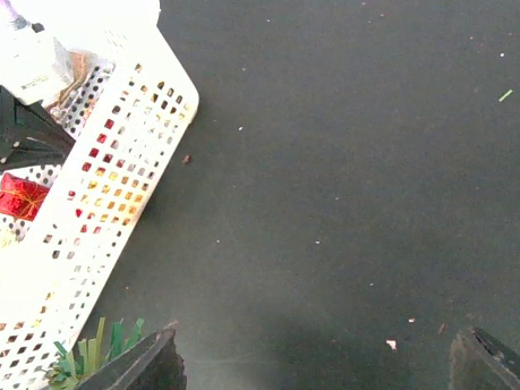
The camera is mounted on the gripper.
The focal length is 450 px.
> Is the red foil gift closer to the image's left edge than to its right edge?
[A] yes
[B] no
A
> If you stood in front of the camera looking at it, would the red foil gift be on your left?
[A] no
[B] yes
A
